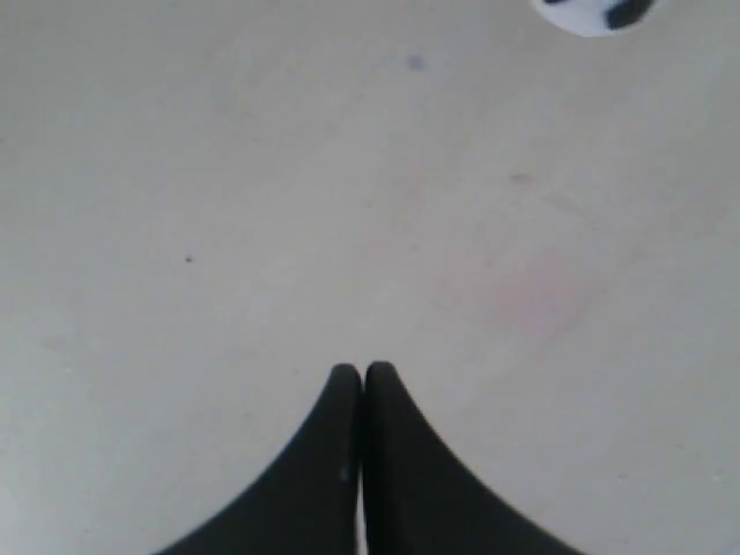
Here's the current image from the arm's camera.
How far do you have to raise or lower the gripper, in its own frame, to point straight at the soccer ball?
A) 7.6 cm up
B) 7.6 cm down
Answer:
A)
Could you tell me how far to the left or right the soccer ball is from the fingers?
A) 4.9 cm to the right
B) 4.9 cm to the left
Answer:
A)
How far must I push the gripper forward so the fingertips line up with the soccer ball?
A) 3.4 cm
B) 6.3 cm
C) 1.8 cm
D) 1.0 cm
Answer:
A)
